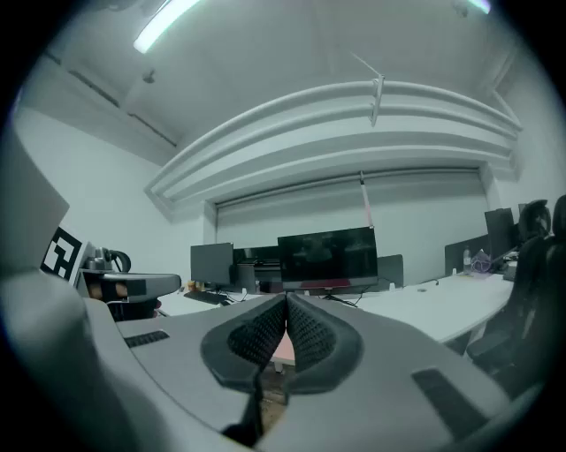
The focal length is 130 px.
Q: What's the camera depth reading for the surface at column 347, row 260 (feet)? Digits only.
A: 2.6
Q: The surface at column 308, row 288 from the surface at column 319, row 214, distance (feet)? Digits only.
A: 2.4
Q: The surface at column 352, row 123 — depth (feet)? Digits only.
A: 3.2
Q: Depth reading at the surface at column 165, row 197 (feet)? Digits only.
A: 5.7
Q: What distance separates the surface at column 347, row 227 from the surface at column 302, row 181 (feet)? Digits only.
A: 2.1
